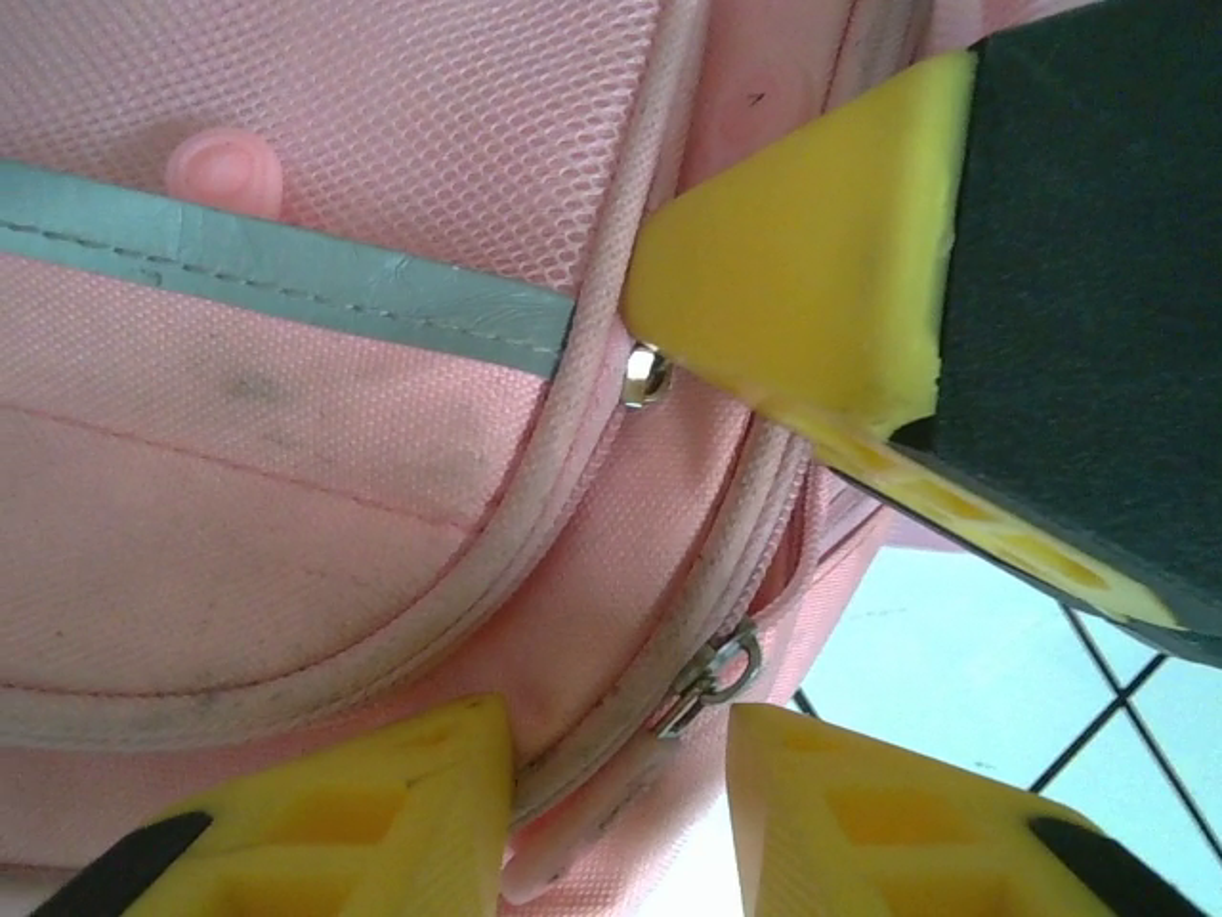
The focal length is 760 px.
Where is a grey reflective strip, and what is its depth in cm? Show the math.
Position in the image: (273, 268)
Endpoints: (268, 313), (289, 226)
Size in the image = √((289 - 268)² + (313 - 226)²) = 89 px
Physical size ≈ 1.0 cm
Distance from the camera = focal length × physical size / size in the image = 760 × 1.0 / 89 = 8.5 cm
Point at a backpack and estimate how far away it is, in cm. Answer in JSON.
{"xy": [384, 386], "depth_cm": 8.6}
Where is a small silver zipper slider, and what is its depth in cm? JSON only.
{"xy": [697, 686], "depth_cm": 9.4}
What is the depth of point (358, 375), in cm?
8.6
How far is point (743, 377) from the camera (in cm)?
7.3
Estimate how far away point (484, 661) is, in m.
0.097
